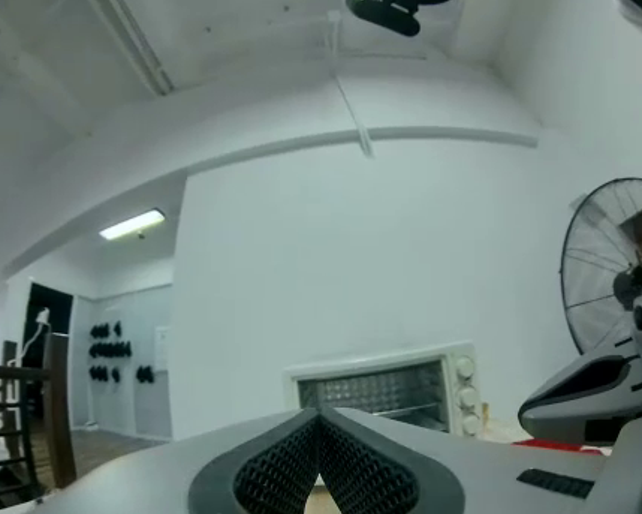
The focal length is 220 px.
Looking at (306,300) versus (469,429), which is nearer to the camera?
(469,429)

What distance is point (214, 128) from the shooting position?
1343 millimetres

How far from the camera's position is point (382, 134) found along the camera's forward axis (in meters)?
1.219

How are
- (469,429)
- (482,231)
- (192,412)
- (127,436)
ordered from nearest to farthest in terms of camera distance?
1. (469,429)
2. (192,412)
3. (482,231)
4. (127,436)

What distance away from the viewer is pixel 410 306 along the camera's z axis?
0.834m

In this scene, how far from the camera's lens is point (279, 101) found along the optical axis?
1.399 metres

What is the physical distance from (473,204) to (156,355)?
12.084ft

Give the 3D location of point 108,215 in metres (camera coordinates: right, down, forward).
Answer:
(-1.569, -0.380, 1.324)

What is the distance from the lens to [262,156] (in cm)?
123.1

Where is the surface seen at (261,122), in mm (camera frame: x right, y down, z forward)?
(-357, -841, 1308)

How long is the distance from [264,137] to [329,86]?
663 millimetres

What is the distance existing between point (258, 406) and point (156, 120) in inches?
86.72

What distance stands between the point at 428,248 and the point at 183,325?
111.6cm

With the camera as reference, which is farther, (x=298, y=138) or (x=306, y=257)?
(x=298, y=138)

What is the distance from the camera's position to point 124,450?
58.72 inches

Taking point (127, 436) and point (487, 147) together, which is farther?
point (127, 436)

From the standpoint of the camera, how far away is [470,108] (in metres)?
1.282

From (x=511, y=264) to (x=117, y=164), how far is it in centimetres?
256.9

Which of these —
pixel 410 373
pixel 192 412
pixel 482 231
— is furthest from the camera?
pixel 482 231

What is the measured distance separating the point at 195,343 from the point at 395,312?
0.831 metres

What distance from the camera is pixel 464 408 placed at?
1.186 feet

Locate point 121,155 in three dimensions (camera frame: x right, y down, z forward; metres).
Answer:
(-1.532, -0.869, 1.394)

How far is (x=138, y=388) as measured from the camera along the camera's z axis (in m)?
2.273
